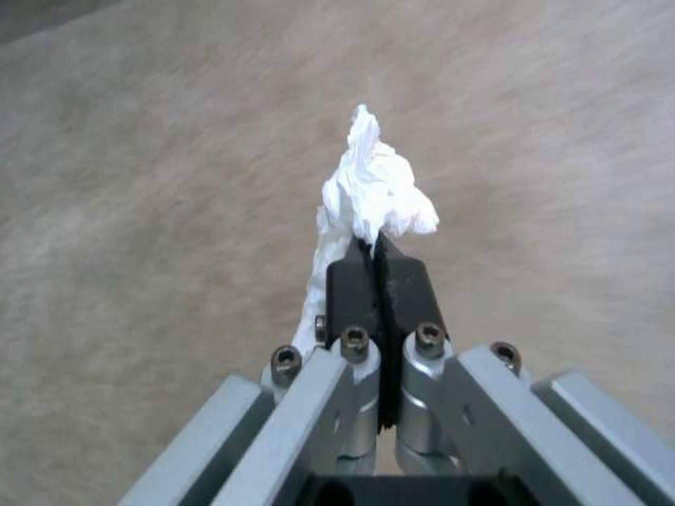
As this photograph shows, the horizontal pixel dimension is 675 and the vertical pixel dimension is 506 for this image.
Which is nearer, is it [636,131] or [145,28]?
[636,131]

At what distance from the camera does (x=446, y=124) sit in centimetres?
34.7

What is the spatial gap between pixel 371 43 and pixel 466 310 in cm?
27.7

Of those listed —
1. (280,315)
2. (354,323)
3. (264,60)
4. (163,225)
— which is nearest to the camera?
(354,323)

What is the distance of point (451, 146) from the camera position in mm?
334

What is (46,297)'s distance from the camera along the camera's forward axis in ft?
1.01

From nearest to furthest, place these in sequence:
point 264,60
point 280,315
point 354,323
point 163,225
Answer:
point 354,323 < point 280,315 < point 163,225 < point 264,60

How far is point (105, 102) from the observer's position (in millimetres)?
423

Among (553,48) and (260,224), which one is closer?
(260,224)

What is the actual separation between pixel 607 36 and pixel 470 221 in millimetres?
259

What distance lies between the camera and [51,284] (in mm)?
313

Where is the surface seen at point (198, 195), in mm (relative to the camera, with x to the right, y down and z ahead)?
(-138, -43, 341)

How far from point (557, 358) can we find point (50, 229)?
462 mm

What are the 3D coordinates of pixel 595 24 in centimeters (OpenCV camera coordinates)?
(29.6, -19.7, 39.0)

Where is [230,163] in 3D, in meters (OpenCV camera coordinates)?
(-0.110, -0.070, 0.355)

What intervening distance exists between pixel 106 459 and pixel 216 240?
15.0cm

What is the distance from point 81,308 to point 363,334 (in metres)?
0.31

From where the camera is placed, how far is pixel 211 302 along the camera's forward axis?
0.29 meters

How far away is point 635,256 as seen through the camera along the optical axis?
0.27 metres

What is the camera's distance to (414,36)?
41.3cm

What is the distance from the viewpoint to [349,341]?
9.1cm

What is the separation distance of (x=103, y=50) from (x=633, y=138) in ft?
2.09

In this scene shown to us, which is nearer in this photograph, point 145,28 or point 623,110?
point 623,110
